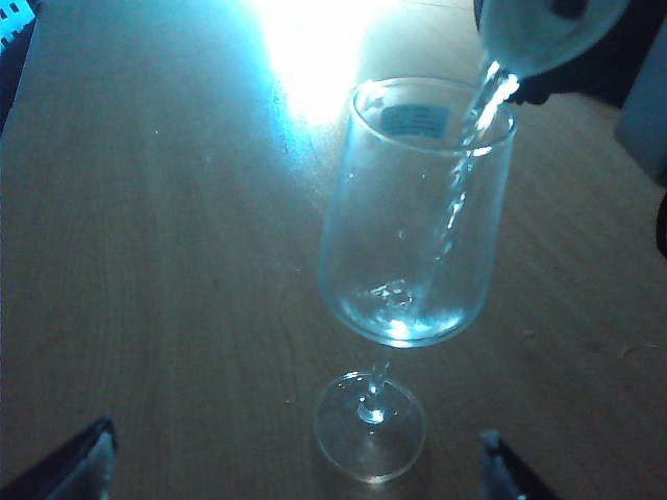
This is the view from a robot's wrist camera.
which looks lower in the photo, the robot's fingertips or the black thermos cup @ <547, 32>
the robot's fingertips
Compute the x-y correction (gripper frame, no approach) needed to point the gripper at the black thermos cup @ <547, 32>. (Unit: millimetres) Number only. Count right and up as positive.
73, 67
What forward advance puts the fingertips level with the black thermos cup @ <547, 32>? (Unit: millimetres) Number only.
101
